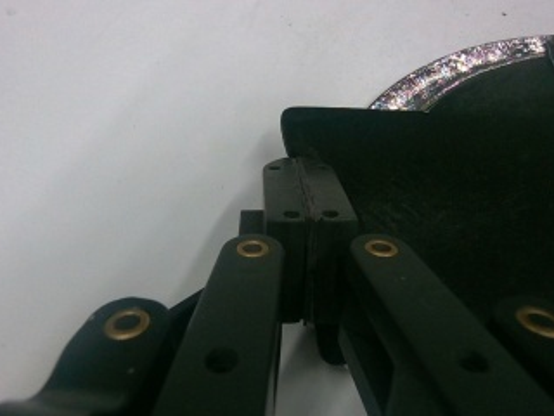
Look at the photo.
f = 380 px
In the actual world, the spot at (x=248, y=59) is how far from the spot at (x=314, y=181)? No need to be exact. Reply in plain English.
The direct distance between the spot at (x=248, y=59) and the spot at (x=314, y=181) works out to 7 cm.
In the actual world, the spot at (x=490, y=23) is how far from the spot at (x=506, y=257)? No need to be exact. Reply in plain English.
The direct distance between the spot at (x=490, y=23) and the spot at (x=506, y=257) works out to 10 cm.
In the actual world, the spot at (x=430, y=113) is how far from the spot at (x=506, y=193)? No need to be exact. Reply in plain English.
The direct distance between the spot at (x=430, y=113) and the spot at (x=506, y=193) works out to 3 cm.
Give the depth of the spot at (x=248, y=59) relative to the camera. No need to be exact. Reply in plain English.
The z-distance from the camera to the spot at (x=248, y=59) is 14 cm.
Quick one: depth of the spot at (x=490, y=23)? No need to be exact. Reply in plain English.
In this image, the depth of the spot at (x=490, y=23) is roughly 15 cm.
